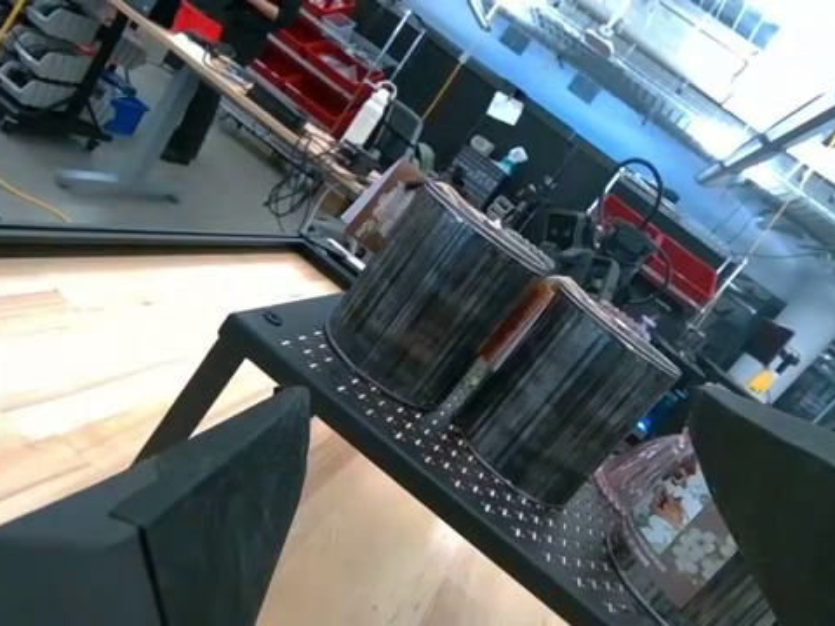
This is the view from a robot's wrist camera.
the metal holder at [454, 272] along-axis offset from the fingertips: 0.151 m
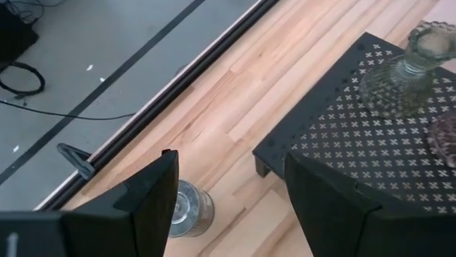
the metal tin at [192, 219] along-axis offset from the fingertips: 0.164 m
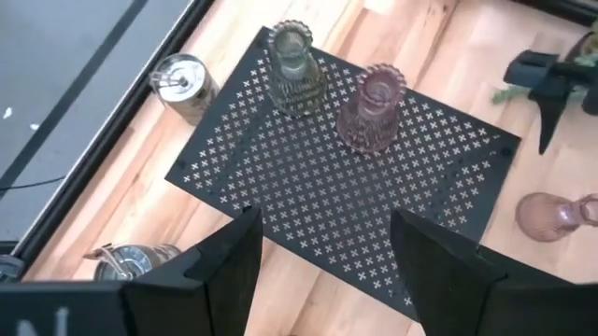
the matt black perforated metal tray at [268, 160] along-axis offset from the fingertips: 0.216 m
